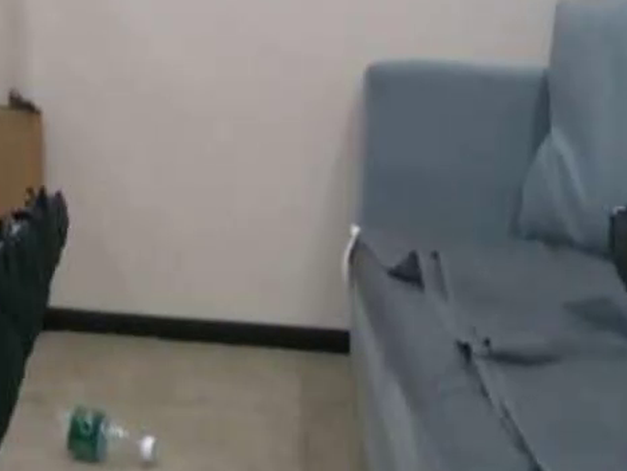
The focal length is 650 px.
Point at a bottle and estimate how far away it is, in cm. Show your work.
Location: (94, 436)
Edge pixels: (63, 432), (155, 442)
Size in the image = sqrt((155 - 63)^2 + (442 - 432)^2) = 93 px
Actual size: about 16.2 cm
Depth = focal length * actual size / size in the image = 650 * 16.2 / 93 = 113.2 cm
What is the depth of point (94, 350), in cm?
165.9
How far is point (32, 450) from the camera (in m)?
1.189
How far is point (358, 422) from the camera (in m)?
1.286
